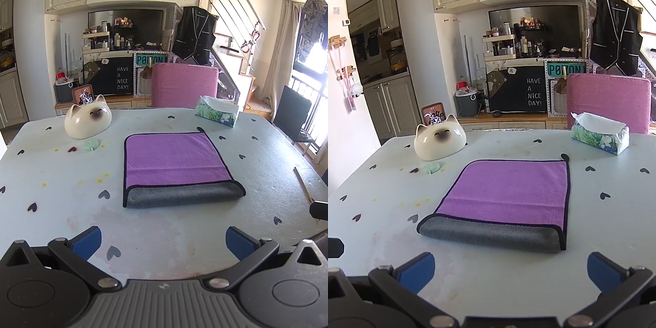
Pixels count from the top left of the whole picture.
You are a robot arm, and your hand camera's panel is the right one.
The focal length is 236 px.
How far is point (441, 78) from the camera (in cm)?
211.2
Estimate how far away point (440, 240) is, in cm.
44.8
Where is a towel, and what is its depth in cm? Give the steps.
Position in the image: (508, 195)
Opposite edges: (443, 196), (567, 205)
Size in pixels = sqrt((567 - 443)^2 + (205 - 196)^2) = 124 px
Physical size ≈ 29.1 cm
Distance = focal length * physical size / size in pixels = 236 * 29.1 / 124 = 55.4 cm
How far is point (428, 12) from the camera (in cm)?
164.1
